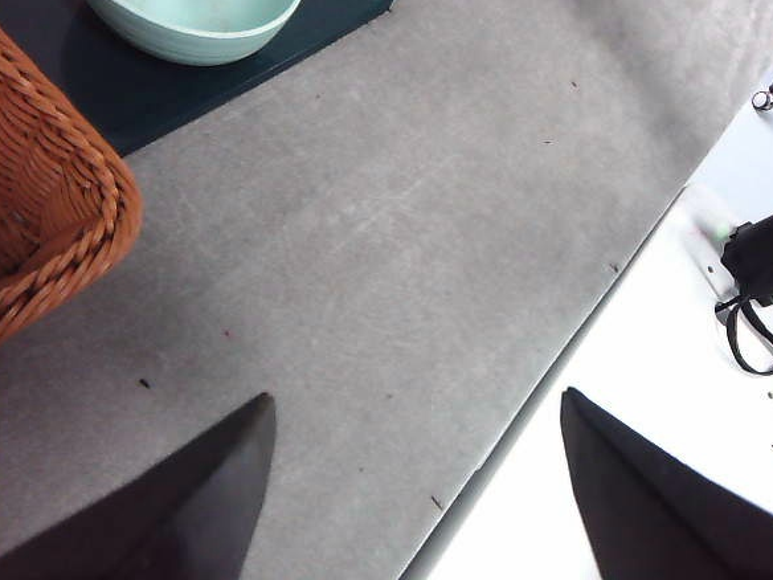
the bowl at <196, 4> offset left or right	left by 134 mm
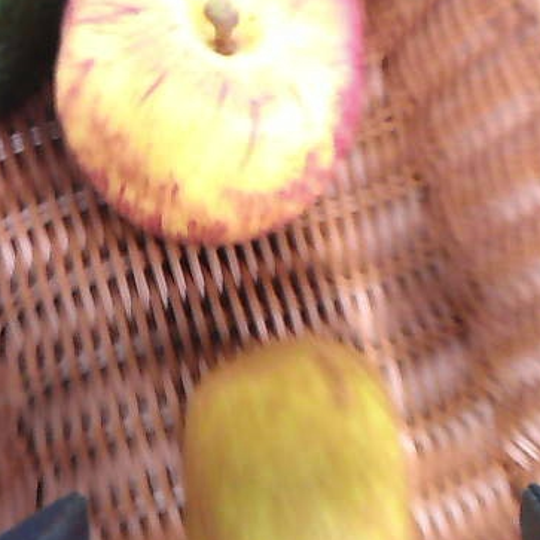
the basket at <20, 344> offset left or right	left by 81 mm
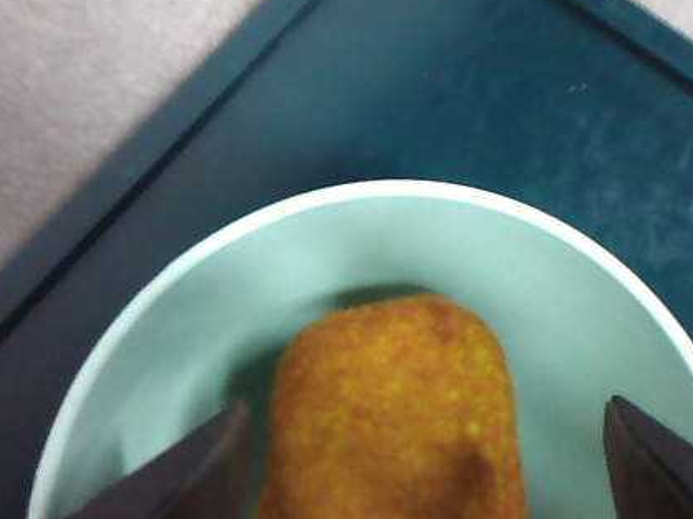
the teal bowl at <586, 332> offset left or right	right by 32 mm
